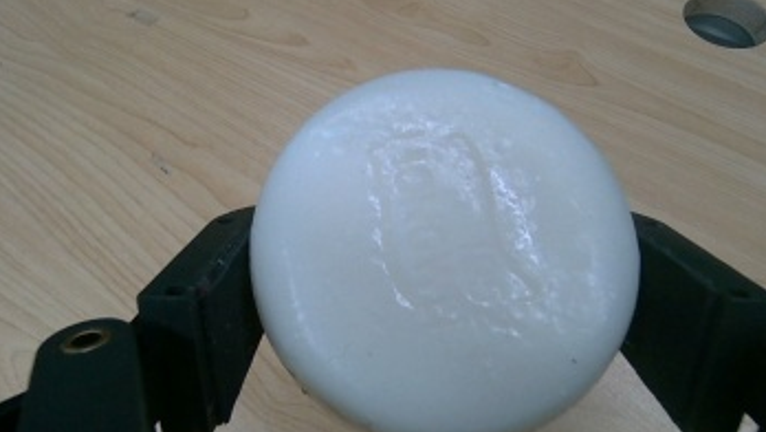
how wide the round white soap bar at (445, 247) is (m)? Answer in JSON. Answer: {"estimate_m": 0.060}
